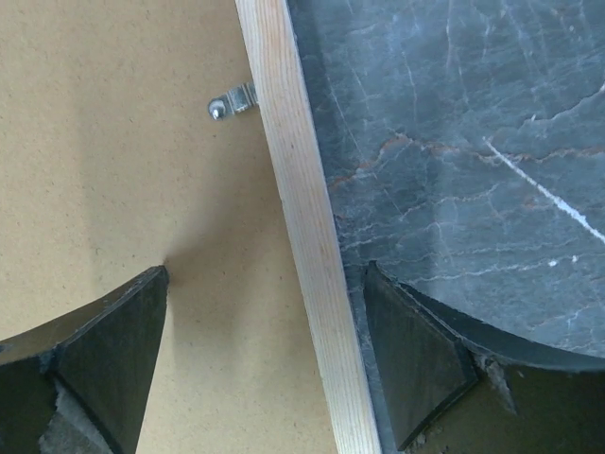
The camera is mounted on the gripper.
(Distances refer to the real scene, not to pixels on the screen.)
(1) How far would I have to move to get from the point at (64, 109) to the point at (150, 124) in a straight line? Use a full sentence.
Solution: Taking depth into account, the point at (64, 109) and the point at (150, 124) are 3.6 cm apart.
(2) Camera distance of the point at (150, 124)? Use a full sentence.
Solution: Relative to the camera, the point at (150, 124) sits at a depth of 15.1 cm.
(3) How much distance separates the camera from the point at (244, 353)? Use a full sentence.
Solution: Relative to the camera, the point at (244, 353) sits at a depth of 16.4 cm.
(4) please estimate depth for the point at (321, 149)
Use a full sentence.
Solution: The z-distance from the camera to the point at (321, 149) is 14.9 cm.
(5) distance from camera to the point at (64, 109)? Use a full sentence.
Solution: The distance between the lens and the point at (64, 109) is 15.2 cm.
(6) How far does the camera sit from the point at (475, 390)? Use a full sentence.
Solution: The point at (475, 390) lies at roughly 7.2 cm from the camera.
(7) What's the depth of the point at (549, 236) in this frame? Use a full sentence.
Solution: The estimated depth of the point at (549, 236) from the camera is 15.0 cm.
